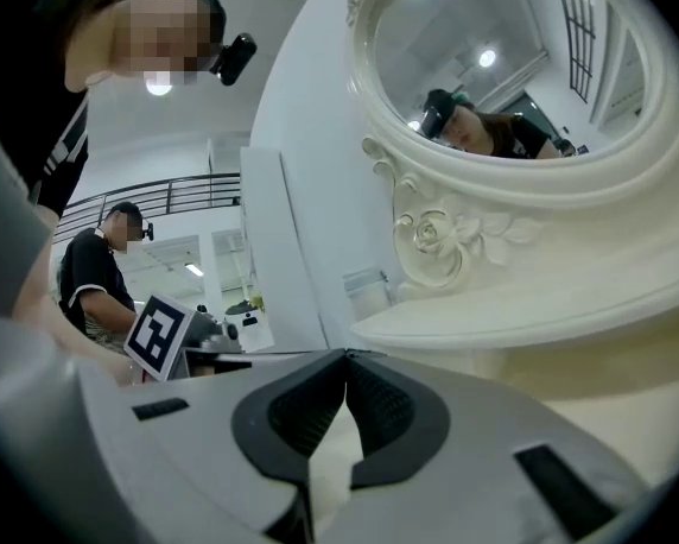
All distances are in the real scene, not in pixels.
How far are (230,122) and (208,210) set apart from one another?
271.9cm

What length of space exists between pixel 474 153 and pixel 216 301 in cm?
324.5

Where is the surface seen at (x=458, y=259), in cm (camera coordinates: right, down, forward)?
(16.6, -1.6, 22.0)

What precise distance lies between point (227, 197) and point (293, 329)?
372.1 cm

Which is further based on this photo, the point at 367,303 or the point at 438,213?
the point at 367,303

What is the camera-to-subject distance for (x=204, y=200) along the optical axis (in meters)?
2.982

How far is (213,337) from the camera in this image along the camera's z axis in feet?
0.473

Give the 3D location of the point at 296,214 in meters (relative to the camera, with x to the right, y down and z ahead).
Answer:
(-0.236, -0.310, 0.926)

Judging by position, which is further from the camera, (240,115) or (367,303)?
(240,115)

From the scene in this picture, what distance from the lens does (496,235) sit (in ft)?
0.566

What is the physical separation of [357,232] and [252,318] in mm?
1922

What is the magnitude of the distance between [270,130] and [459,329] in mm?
1793

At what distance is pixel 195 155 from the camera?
317.8 centimetres

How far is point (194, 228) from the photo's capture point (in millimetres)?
2537

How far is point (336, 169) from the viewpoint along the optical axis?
52.2cm

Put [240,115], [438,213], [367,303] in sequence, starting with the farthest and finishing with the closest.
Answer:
1. [240,115]
2. [367,303]
3. [438,213]

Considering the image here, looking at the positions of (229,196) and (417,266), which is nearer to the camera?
(417,266)

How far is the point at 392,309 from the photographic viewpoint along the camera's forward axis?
12.24 inches

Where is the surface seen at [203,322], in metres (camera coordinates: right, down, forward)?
(-0.123, 0.047, 0.139)

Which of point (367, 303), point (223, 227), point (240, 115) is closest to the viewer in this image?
point (367, 303)

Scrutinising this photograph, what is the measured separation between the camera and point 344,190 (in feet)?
1.663

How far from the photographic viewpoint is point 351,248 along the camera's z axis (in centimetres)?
53.8

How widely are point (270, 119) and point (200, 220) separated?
234.1cm
